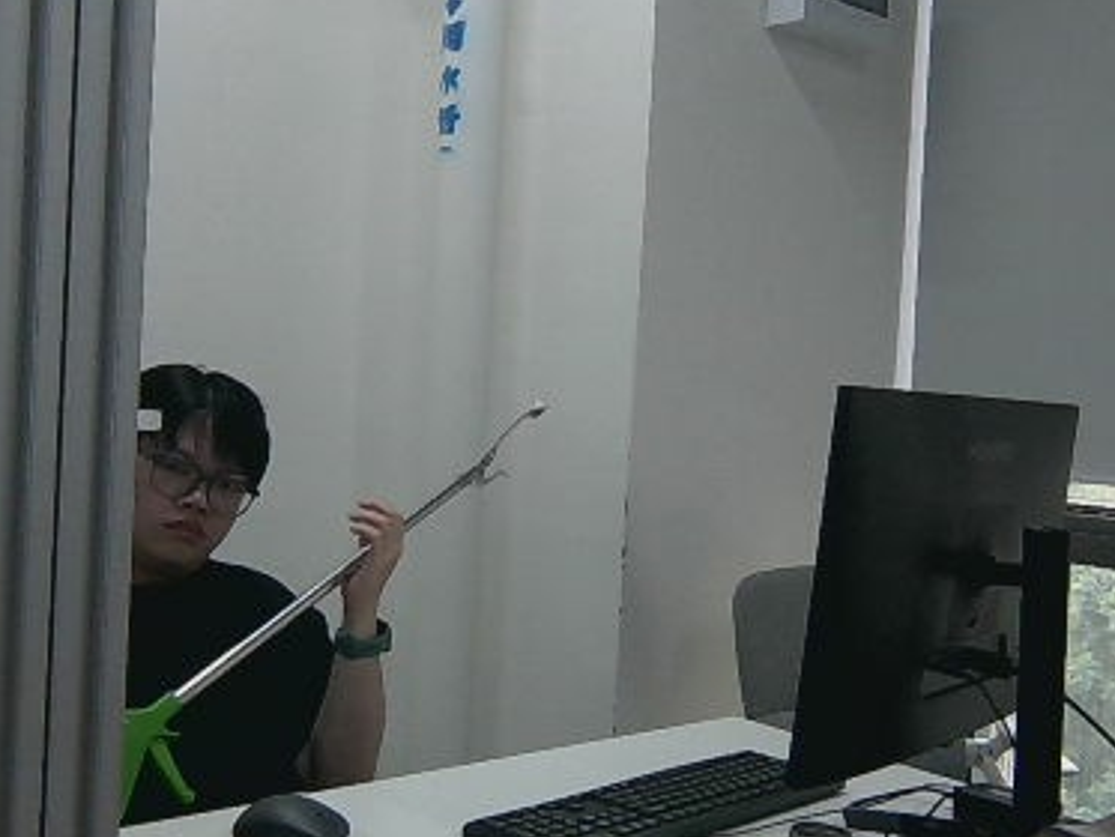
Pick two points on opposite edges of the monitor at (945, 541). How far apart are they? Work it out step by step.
Physical size ≈ 32.1 cm
Opposite edges: (926, 752), (959, 395)
Apparent size = √((959 − 926)² + (752 − 395)²) = 359 px
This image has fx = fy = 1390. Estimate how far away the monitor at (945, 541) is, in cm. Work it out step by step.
Depth = focal length × physical size ÷ apparent size = 1390 × 32.1 ÷ 359 = 124.3 cm
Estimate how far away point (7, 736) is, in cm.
52.3
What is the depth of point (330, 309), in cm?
272.9
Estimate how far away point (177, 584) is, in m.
1.70
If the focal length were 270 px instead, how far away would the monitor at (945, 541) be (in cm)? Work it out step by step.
Depth = focal length × physical size ÷ apparent size = 270 × 32.1 ÷ 359 = 24.1 cm
